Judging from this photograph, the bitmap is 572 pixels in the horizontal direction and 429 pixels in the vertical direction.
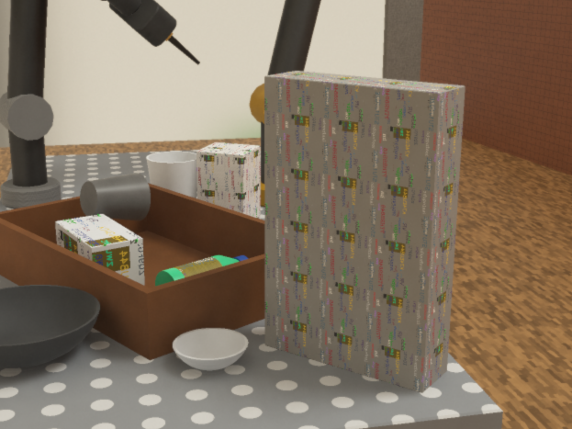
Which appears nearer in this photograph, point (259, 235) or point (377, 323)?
point (377, 323)

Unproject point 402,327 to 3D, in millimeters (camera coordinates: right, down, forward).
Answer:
(112, 109, 821)

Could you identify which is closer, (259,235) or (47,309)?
(47,309)

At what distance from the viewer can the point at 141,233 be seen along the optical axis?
1298mm

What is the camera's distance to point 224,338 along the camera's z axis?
35.91 inches

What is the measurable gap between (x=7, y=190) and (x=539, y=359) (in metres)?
1.70

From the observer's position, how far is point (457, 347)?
259.9 centimetres

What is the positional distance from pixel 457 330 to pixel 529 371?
12.78 inches

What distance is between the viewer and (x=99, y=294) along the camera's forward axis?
94.5 centimetres

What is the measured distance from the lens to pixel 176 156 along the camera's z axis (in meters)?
1.36

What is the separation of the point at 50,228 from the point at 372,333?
1.819 ft

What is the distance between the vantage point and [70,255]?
982mm

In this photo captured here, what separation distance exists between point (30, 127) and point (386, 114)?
80.9 cm

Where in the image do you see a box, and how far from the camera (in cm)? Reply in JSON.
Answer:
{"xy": [362, 221], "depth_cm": 81.9}

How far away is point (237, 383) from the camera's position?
33.24 inches

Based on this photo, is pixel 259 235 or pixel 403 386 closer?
pixel 403 386

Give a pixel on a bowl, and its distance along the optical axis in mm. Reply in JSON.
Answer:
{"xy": [210, 347], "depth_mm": 910}

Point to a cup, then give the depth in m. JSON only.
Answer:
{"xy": [117, 197], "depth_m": 1.138}

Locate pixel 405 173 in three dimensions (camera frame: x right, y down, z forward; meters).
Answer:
(0.109, -0.038, 0.780)

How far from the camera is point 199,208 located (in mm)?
1202
